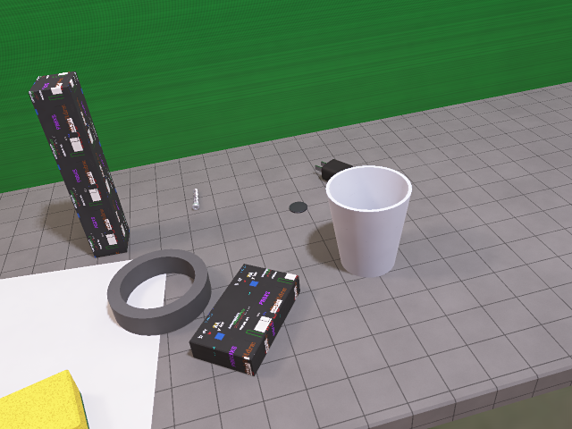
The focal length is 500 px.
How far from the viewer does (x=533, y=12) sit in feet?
3.29

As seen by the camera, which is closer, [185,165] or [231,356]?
[231,356]

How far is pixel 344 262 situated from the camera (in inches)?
20.69

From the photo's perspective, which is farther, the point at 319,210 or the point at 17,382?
the point at 319,210

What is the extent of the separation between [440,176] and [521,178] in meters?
0.10

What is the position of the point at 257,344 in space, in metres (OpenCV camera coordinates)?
(-0.024, 0.112, 0.431)

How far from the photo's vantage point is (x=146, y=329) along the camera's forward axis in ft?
1.56

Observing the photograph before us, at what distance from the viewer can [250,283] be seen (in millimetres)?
494

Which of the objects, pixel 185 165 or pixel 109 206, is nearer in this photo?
pixel 109 206

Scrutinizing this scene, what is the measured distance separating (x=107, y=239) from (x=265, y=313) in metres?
0.23

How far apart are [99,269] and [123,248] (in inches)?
1.42

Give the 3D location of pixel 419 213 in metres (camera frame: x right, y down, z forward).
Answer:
(0.161, -0.002, 0.603)

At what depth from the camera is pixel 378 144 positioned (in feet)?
2.46

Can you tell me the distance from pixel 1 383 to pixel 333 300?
31.4 cm

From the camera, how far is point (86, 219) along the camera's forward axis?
555 millimetres

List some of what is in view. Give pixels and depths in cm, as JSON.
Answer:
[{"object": "cup", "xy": [368, 229], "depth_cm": 47.2}, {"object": "box", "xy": [80, 161], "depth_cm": 51.5}]

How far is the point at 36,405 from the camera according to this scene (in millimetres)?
387

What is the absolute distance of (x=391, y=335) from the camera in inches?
17.95
